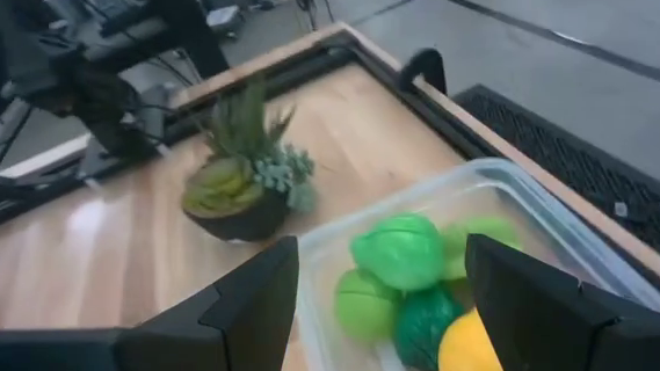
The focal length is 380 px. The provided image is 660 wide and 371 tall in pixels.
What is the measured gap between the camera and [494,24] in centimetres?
228.4

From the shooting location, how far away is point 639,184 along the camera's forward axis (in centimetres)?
58.1

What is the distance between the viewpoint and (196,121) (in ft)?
1.849

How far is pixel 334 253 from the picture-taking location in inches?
10.51

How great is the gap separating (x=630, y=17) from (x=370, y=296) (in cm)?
250.3

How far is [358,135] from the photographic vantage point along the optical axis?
0.443 metres

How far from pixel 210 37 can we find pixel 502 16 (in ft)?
6.912

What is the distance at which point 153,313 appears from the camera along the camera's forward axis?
0.347 meters

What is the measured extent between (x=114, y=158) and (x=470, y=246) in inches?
22.24

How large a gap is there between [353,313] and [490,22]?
8.415ft

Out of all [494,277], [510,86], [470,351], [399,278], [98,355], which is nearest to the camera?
[98,355]

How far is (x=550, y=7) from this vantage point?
7.351ft

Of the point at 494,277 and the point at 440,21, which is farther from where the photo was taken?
the point at 440,21

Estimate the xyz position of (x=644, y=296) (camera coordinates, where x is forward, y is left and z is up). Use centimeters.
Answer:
(17.5, -15.3, -5.4)

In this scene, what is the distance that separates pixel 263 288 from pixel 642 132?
5.840ft

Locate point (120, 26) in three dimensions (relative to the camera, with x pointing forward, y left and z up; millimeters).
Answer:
(864, 473, 360)

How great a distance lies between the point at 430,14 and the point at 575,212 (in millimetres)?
2737

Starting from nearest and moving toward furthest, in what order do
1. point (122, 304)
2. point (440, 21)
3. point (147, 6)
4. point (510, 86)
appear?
1. point (122, 304)
2. point (147, 6)
3. point (510, 86)
4. point (440, 21)

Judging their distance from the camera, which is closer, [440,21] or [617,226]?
[617,226]

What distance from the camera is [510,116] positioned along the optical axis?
2.583ft

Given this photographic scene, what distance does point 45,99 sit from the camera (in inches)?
18.45

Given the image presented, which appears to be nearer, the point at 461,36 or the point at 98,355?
the point at 98,355

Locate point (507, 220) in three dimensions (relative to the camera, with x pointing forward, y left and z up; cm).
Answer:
(26.3, -12.7, -2.5)
